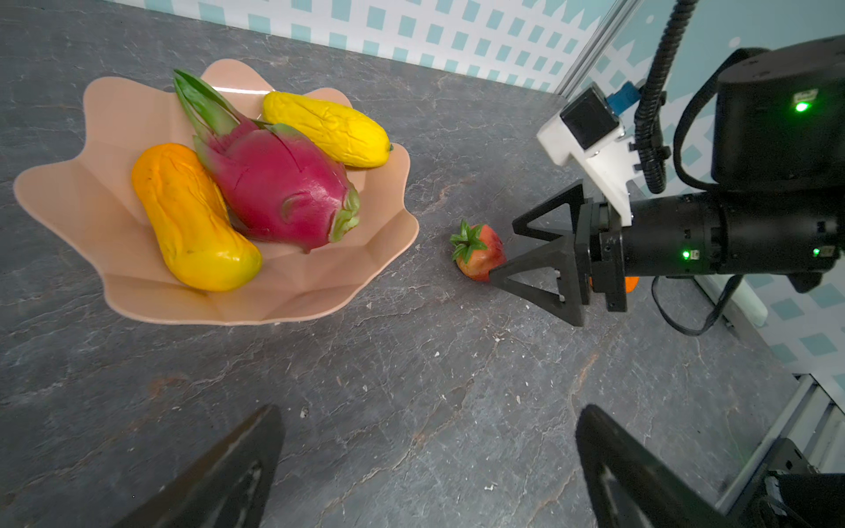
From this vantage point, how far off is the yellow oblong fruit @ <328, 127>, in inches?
11 in

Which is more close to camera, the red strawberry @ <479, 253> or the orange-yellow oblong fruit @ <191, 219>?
The orange-yellow oblong fruit

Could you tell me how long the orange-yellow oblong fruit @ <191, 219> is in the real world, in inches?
4 in

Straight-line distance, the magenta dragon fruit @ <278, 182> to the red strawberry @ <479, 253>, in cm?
19 cm

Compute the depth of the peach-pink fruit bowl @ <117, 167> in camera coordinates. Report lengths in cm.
21 cm

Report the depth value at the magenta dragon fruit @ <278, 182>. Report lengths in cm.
21 cm

